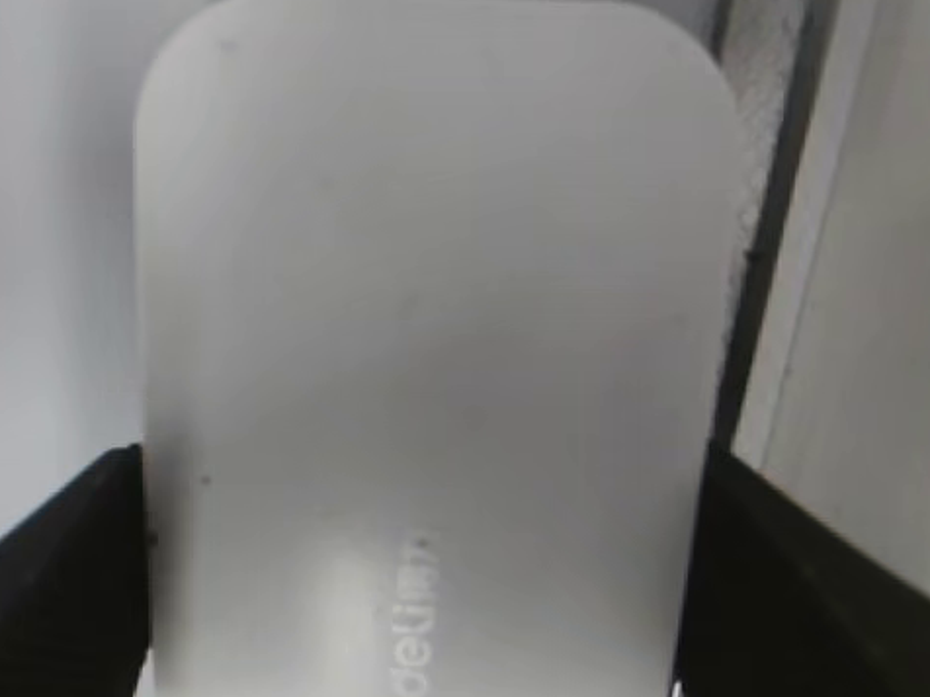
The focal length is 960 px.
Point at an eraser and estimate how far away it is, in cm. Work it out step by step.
Pixel: (428, 303)
Edge pixels: (147, 398), (712, 398)
Size in the image = 712 − 147 = 565 px
Actual size ≈ 5.8 cm
Distance = focal length × actual size / size in the image = 960 × 5.8 / 565 = 9.9 cm
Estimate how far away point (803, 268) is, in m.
0.14
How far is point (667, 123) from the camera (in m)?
0.09
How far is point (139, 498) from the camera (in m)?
0.11
